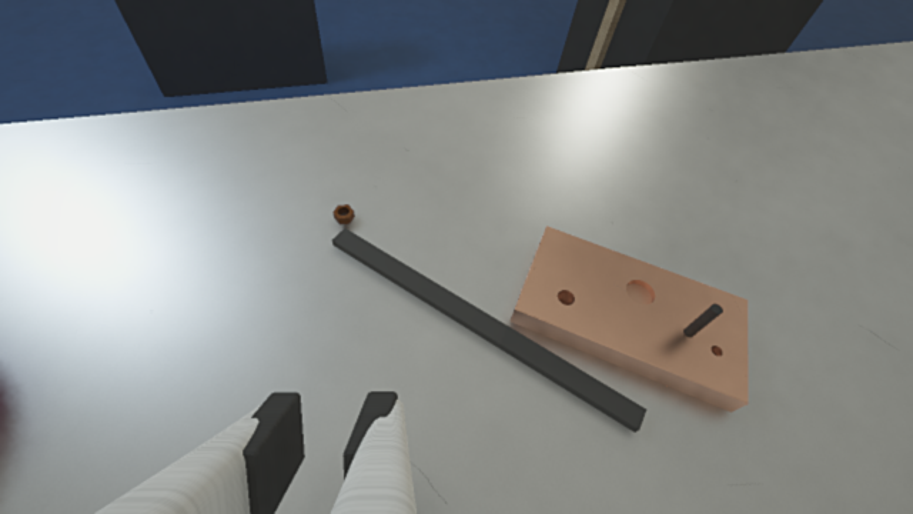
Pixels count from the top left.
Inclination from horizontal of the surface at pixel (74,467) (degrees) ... 0
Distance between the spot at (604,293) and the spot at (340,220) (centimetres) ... 13.8
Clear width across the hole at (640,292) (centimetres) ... 1.4
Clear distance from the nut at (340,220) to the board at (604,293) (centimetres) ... 9.6
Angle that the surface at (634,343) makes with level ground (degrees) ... 0
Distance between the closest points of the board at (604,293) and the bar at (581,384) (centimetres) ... 0.5
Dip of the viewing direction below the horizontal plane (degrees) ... 54
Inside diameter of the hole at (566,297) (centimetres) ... 0.8
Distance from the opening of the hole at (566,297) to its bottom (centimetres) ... 0.8
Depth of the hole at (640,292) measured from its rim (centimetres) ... 0.4
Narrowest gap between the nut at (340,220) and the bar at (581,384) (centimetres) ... 0.6
